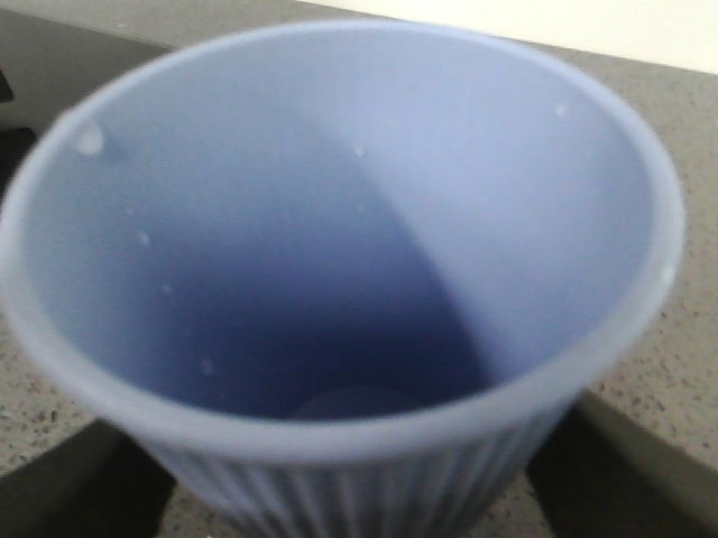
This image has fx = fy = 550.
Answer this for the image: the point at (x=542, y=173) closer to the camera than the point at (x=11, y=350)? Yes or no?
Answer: yes
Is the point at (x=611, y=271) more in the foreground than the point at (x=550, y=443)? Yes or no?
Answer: yes
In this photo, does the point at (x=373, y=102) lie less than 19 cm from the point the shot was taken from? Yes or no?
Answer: yes
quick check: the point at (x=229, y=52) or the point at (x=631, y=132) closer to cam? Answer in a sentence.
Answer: I'd say the point at (x=631, y=132).
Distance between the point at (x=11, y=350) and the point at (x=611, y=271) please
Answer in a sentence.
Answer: My estimate is 19.0 cm.
